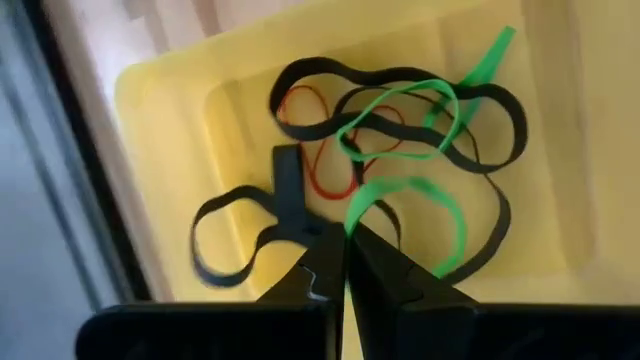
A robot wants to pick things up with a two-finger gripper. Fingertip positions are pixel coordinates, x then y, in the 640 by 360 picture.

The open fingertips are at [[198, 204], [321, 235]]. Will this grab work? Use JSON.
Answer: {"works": false, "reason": "slips"}

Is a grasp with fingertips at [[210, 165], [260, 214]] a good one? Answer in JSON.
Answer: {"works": true}

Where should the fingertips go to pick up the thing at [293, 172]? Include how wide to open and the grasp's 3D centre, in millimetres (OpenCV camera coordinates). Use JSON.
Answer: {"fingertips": [[209, 246], [311, 188]], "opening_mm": 90, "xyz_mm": [-44, 25, 218]}

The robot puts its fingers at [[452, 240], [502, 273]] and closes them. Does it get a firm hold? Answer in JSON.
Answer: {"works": true}

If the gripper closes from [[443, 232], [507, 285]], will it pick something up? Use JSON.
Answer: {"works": true}

